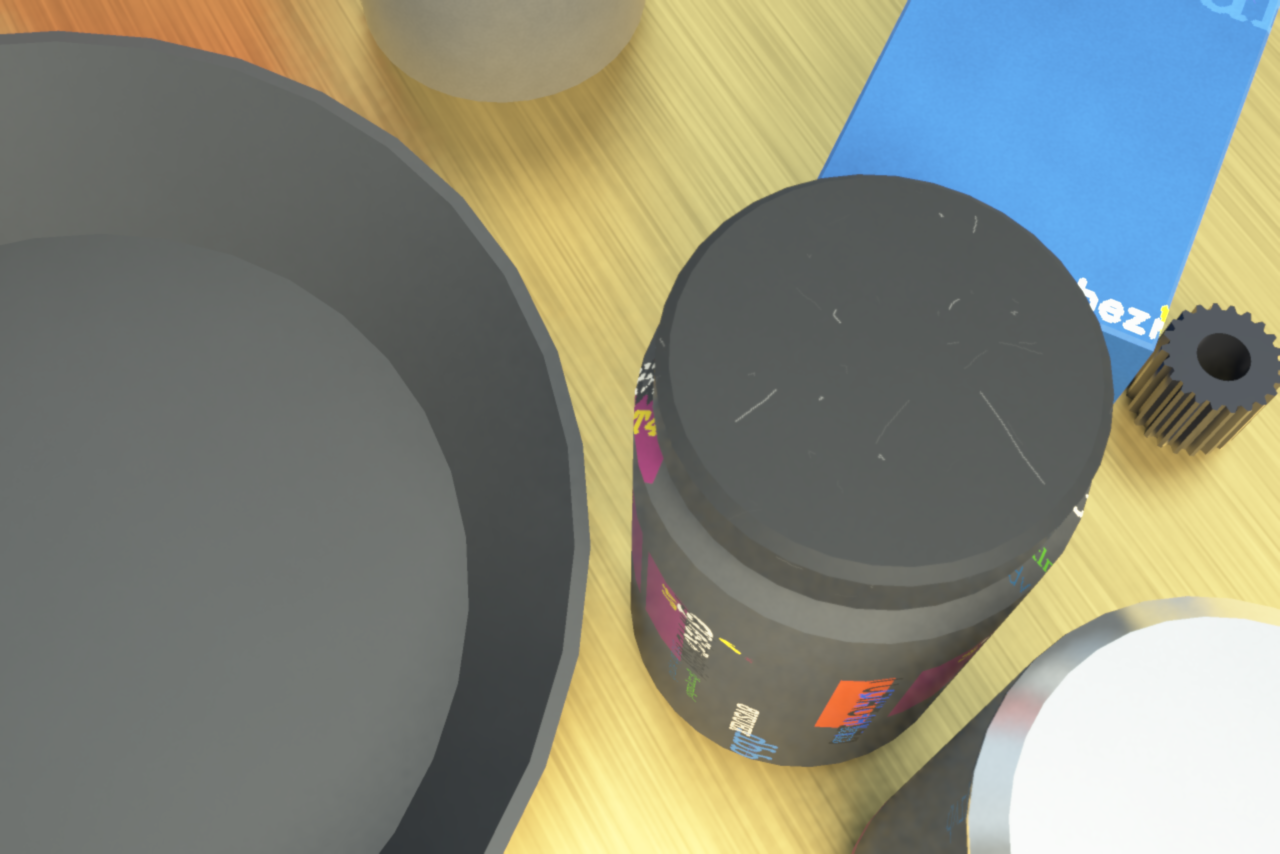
Prompt: Could you estimate how far the gear at (1197, 397) is from the camera?
Response: 30 cm.

Prompt: What's the distance between the jar at (854, 459) and the gear at (1197, 397)?
Response: 14 cm.

Prompt: Say whether the jar at (854, 459) is located less than 9 cm from the camera that shot this. Answer yes or no.
Response: No.

Prompt: Depth of point (1203, 780) from the viewer?
Response: 17 cm.

Prompt: what is distance of point (1034, 530) to the camera
Response: 19 cm.

Prompt: Going by depth from the camera, is point (218, 396) the nearer one relative to point (947, 545)? Answer yes or no.
Response: No.

